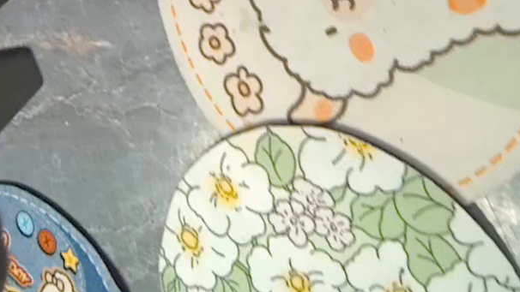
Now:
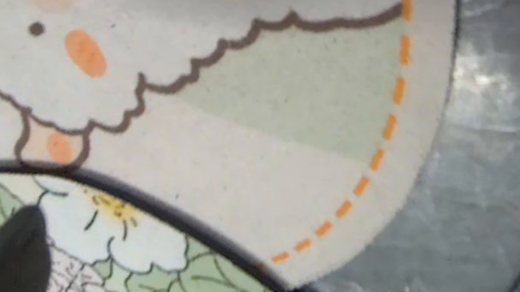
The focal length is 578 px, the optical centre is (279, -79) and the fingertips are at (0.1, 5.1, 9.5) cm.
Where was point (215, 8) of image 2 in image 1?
[452, 22]
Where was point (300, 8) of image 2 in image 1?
[502, 23]
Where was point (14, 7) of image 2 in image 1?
[319, 17]
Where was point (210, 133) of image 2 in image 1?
[433, 97]
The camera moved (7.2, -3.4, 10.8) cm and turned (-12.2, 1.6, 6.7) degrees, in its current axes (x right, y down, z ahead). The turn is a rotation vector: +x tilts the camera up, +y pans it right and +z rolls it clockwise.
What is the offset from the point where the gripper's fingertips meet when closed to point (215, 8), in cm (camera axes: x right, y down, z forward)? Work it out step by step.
In image 1: (452, 22)
Lens distortion: small
Corrected for the turn = (452, 22) rotated by (12.2, -1.6, -6.7) degrees = (436, -122)
Shift in x = 436 - 215 = 221 px
Pixels from centre = 436 - 279 = 157 px
Depth = (focal length * move right - pixels from centre * move ahead) / shift = (578 * 7.2 - 157 * 10.8) / 221 = (4161.6 - 1695.6) / 221 = 2466 / 221 = 11.2 cm
Right of the camera = (x - centre x) * depth / focal length = (215 - 279) * 11.2 / 578 = -1.2 cm
Down from the camera = (y - centre y) * depth / focal length = (8 - (-79)) * 11.2 / 578 = 1.7 cm
Offset = (right, down, depth) - fingertips = (-1.2, 1.7, 11.2) - (0.1, 5.1, 9.5) = (-1.3, -3.4, 1.7) cm
Between the fingers? no
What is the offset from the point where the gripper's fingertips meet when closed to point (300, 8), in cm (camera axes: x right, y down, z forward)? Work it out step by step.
In image 1: (502, 23)
Lens distortion: small
Corrected for the turn = (502, 23) rotated by (12.2, -1.6, -6.7) degrees = (485, -126)
Shift in x = 485 - 300 = 185 px
Pixels from centre = 485 - 279 = 206 px
Depth = (focal length * move right - pixels from centre * move ahead) / shift = (578 * 7.2 - 206 * 10.8) / 185 = (4161.6 - 2224.8) / 185 = 1936.8 / 185 = 10.5 cm
Right of the camera = (x - centre x) * depth / focal length = (300 - 279) * 10.5 / 578 = 0.4 cm
Down from the camera = (y - centre y) * depth / focal length = (8 - (-79)) * 10.5 / 578 = 1.6 cm
Offset = (right, down, depth) - fingertips = (0.4, 1.6, 10.5) - (0.1, 5.1, 9.5) = (0.3, -3.5, 1.0) cm
Between the fingers? no
